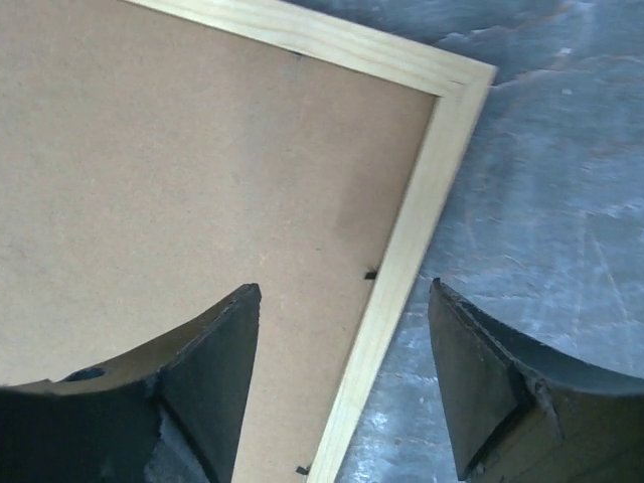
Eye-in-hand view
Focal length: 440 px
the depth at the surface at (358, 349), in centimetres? 22.1 centimetres.
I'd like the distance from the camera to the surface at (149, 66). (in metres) 0.191 metres.
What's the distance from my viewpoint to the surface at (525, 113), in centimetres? 16.8 centimetres.
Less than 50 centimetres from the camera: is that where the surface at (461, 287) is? Yep.
